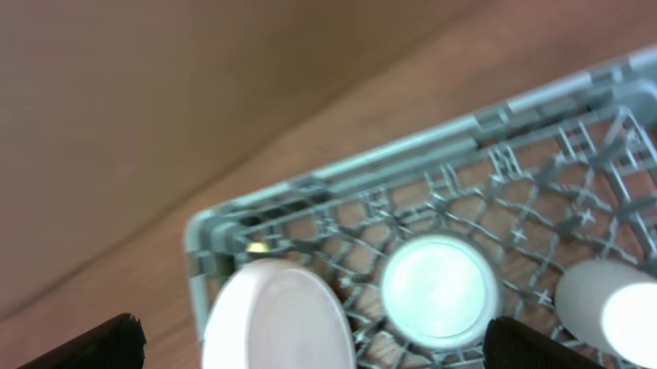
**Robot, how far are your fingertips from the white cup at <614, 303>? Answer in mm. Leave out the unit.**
262

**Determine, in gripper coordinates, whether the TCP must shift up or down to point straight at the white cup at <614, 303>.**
down

